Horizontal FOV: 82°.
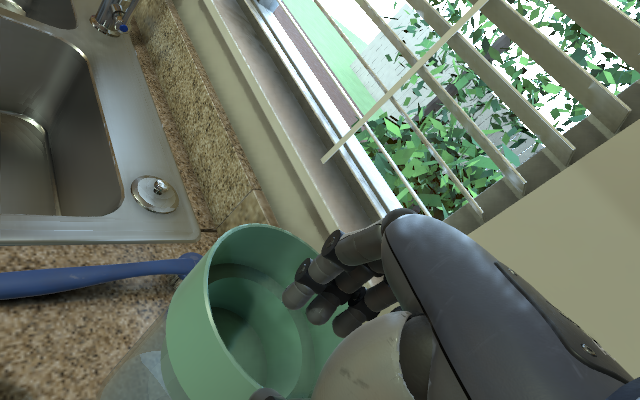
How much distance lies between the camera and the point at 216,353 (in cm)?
20.6

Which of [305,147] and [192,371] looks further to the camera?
[305,147]

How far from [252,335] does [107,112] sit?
43.2cm

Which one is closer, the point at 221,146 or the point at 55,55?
the point at 221,146

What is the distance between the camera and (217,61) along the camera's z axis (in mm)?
638

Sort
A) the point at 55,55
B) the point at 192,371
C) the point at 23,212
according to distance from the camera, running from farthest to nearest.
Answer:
the point at 55,55
the point at 23,212
the point at 192,371

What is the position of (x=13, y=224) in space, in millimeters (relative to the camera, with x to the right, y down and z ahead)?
(-312, 25, 373)

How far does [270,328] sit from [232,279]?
64 millimetres

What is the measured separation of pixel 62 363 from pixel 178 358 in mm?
185

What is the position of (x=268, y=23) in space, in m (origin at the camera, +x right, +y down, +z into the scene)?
(-0.092, -0.315, 0.654)

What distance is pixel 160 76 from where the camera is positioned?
0.714 meters

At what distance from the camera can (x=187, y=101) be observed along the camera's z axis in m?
0.647

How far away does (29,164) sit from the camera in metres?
0.615

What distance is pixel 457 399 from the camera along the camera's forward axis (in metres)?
0.074

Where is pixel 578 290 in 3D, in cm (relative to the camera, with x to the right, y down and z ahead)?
(21.0, 7.4, 29.9)

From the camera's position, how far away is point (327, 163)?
20.41 inches

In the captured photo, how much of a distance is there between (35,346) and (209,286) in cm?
17.6

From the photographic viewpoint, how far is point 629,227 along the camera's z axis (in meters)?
0.282

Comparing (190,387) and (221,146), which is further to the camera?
(221,146)

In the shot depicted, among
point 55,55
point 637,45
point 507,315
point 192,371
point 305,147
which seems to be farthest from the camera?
point 55,55

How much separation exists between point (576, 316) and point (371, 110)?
285 millimetres

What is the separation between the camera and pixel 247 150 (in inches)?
22.41
